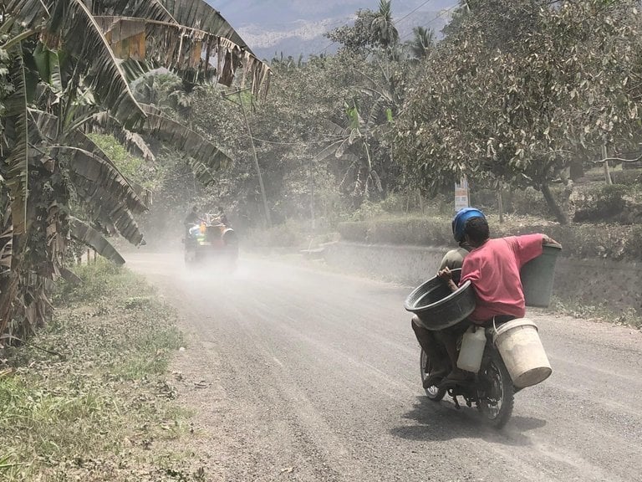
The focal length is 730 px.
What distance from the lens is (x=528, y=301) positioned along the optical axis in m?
6.53

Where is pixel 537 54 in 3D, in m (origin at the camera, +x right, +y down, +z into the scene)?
(4.32, -3.72, 14.50)

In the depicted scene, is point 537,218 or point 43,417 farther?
point 537,218

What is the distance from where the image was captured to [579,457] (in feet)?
17.3

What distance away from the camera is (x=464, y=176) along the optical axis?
17039 millimetres

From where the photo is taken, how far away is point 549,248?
640 centimetres

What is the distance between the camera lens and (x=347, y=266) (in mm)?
29747

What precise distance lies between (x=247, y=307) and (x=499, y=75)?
24.6 feet

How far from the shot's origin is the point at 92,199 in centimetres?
1255

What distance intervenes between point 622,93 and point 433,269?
33.3 feet

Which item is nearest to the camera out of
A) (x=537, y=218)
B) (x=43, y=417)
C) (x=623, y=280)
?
(x=43, y=417)

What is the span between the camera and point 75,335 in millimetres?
11745

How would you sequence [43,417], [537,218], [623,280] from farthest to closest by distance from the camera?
[537,218] > [623,280] > [43,417]

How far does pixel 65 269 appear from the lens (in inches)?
592

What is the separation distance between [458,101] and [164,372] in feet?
36.6

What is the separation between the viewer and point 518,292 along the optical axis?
20.2 feet

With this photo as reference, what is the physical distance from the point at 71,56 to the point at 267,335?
17.7 ft

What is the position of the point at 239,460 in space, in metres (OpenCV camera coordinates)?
(-0.64, 1.72, 5.73)

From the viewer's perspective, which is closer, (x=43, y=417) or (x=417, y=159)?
(x=43, y=417)

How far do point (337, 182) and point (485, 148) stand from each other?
28275 millimetres

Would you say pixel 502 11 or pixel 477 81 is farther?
pixel 502 11

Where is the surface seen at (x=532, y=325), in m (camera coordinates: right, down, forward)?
(1.71, 0.69, 5.88)

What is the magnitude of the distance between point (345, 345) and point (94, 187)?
483 centimetres
